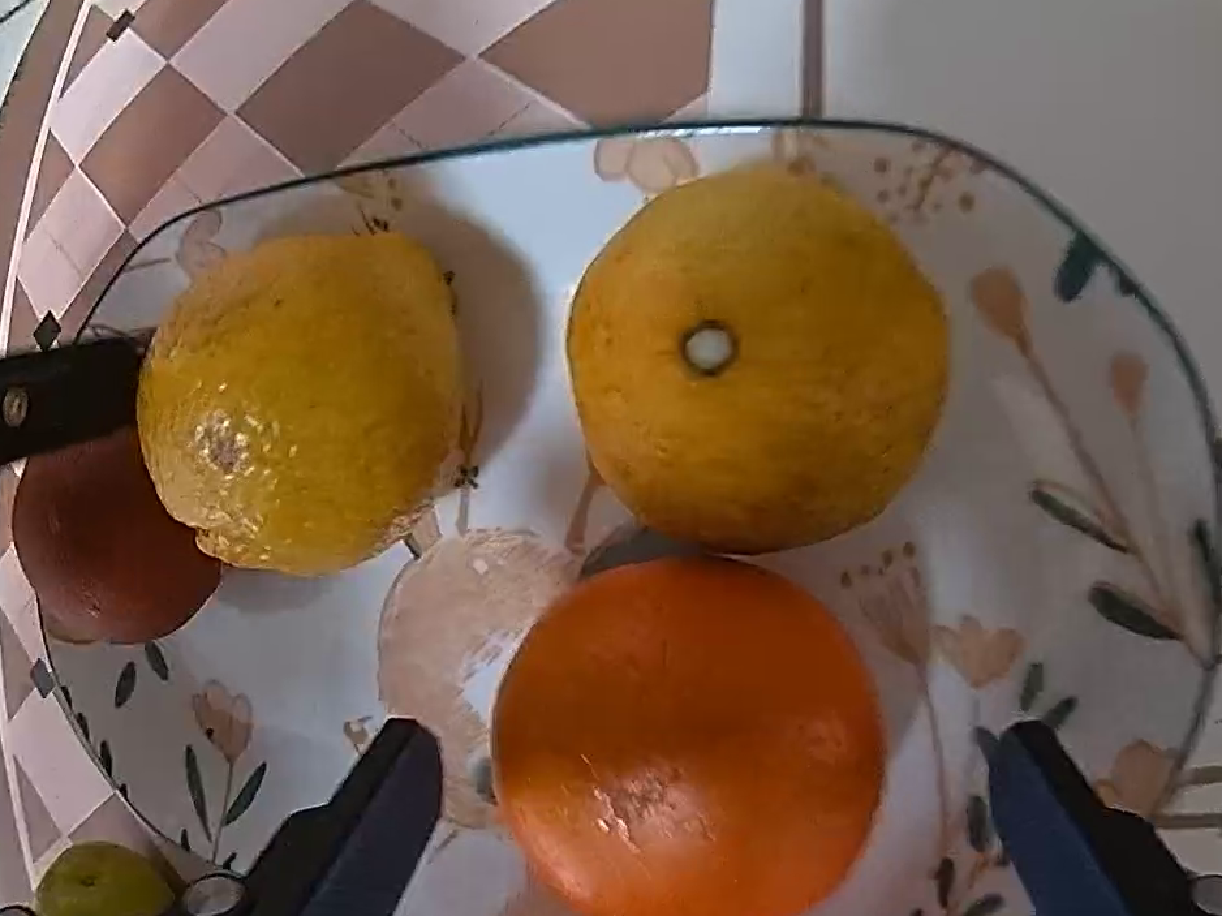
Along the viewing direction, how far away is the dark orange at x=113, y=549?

12.8 cm

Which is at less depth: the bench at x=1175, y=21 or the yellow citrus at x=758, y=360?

the yellow citrus

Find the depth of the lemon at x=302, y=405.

10.8 cm

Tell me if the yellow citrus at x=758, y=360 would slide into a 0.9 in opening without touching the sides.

nope

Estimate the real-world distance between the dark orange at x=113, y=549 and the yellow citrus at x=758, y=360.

13.1 cm

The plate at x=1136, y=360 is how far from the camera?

11.9 cm

